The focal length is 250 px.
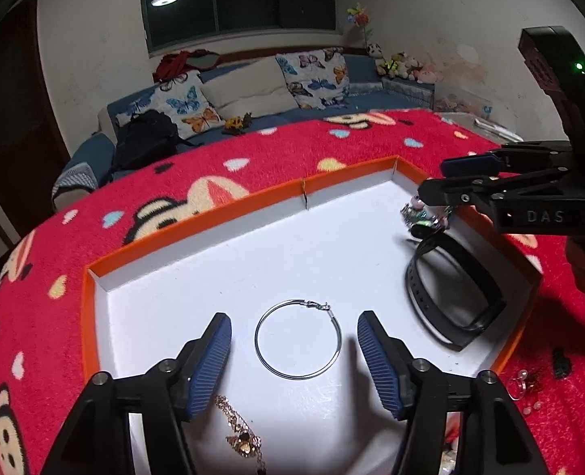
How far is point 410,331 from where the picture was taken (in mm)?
133

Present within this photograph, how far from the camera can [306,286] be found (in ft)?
0.523

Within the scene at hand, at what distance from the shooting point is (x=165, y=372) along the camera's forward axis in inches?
2.63

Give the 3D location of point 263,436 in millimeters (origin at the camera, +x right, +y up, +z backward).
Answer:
(-15, -98, -94)

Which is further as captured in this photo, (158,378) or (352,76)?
(352,76)

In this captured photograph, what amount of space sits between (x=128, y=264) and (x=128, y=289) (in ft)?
0.066

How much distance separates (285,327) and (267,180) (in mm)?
165

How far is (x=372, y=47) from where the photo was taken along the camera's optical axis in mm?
1826

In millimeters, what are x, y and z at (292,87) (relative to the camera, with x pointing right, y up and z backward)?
(-2, 1070, -1545)

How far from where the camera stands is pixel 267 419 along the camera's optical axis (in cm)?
10.1

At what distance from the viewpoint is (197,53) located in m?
1.330

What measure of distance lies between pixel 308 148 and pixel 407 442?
315mm

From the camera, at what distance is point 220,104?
4.598 feet

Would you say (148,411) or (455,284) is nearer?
(148,411)

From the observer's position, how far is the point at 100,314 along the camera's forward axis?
0.420 feet

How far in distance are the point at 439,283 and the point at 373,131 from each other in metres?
0.285

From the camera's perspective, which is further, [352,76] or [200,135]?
[352,76]

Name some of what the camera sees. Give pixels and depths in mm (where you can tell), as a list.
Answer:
- red cloth (253,160): 294 mm
- gold chain (245,435)
- black band (452,293)
- silver hoop (298,340)
